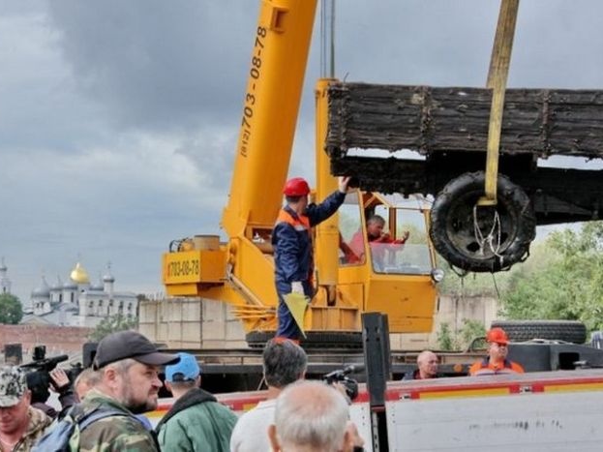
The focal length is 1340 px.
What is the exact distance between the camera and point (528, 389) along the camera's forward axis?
7.90 m

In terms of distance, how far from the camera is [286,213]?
10429 millimetres

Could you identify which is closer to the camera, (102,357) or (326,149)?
(102,357)

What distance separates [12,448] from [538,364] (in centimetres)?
528

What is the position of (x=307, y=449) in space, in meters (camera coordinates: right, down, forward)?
(0.02, 0.61, 3.66)

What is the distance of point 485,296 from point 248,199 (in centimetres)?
3000

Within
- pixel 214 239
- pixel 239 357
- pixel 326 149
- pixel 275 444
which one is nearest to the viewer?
pixel 275 444

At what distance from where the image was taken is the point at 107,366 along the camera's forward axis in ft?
15.6

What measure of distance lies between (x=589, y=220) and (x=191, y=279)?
573cm

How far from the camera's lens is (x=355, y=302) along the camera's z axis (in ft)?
44.8

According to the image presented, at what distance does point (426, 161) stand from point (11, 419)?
4889mm

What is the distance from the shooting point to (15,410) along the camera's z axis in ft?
19.9

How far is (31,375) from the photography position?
747 cm

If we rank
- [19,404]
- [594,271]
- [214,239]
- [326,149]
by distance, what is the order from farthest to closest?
[594,271] → [214,239] → [326,149] → [19,404]

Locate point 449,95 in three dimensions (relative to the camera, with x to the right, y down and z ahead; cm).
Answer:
(108, -96, 984)

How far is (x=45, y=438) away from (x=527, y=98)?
6090 millimetres

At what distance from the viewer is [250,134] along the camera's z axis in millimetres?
14685

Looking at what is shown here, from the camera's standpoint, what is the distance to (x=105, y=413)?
14.8 ft

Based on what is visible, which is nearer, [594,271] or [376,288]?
[376,288]

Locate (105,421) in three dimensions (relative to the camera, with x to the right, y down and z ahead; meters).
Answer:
(-0.65, 0.65, 4.47)

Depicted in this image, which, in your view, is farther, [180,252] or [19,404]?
[180,252]

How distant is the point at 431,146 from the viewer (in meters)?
9.79

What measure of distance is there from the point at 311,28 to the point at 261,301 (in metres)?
2.95
